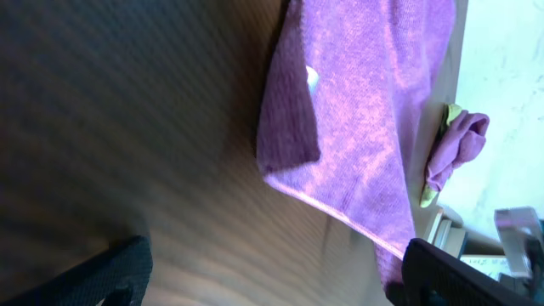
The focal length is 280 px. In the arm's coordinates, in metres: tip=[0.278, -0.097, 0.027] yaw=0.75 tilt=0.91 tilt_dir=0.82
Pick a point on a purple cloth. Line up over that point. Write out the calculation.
Purple cloth: pixel (371, 43)
Where the gripper would land: (199, 210)
Error right in the picture ≈ 0.124 m
Error up in the picture ≈ 0.065 m
Picture right, in the arm's axes = (cos(yaw), sin(yaw)) = (cos(0.75), sin(0.75)) = (0.732, 0.682)
Picture up, in the arm's axes = (-sin(yaw), cos(yaw)) = (-0.682, 0.732)
Move = error right * picture right + error up * picture up = 0.124 * (0.732, 0.682) + 0.065 * (-0.682, 0.732) = (0.046, 0.132) m
Goal = tip + move = (0.278, -0.097) + (0.046, 0.132) = (0.324, 0.035) m
Distance to move = sqrt(0.046^2 + 0.132^2) = 0.140 m
Already lined up (within 0.02 m)? 0.140 >= 0.02, so no
